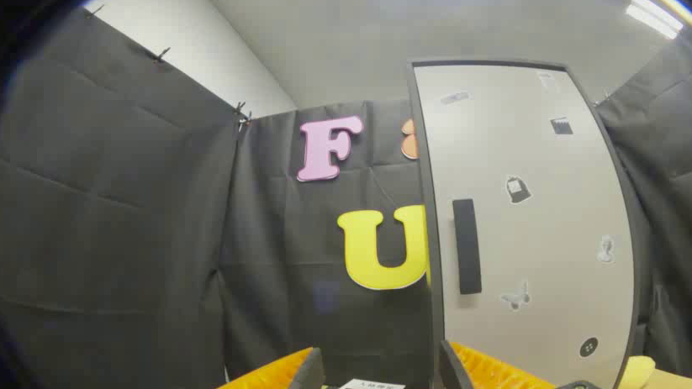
Give me the depth of the point at (418,249). Tell me briefly.
89.3 cm.
Give me the depth of the point at (240,333). Tell me briefly.
88.7 cm.
Give me the depth of the point at (459,193). Tell me briefly.
39.7 cm.
Give me the depth of the point at (525,193). Tell me briefly.
35.8 cm.
